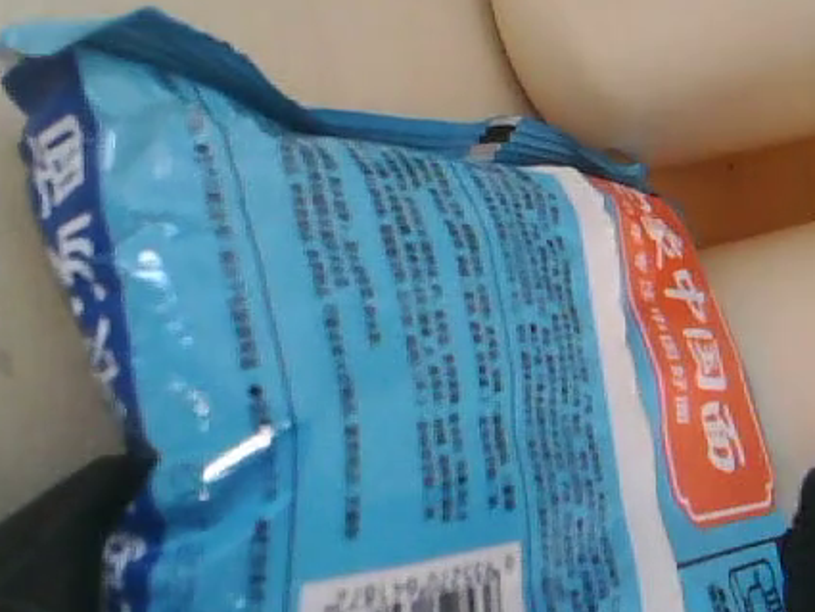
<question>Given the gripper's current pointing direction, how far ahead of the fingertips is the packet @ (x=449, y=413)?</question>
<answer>about 0.6 cm</answer>
